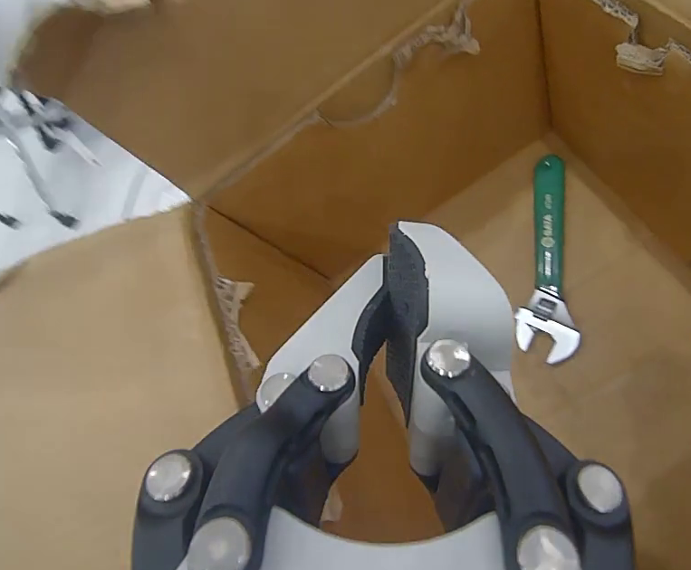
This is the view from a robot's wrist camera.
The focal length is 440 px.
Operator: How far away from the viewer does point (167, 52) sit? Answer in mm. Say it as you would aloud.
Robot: Two hundred four millimetres
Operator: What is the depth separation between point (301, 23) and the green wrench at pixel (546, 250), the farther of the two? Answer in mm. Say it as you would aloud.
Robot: Eighty-four millimetres
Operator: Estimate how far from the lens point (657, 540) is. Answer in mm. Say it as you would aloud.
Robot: Two hundred twenty-two millimetres
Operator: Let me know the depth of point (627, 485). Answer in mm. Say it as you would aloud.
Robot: Two hundred thirty-seven millimetres
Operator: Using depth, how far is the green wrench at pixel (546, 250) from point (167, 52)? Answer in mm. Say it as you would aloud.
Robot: Two hundred fifty-two millimetres
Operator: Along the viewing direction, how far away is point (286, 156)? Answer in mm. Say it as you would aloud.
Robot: Two hundred fifty-three millimetres
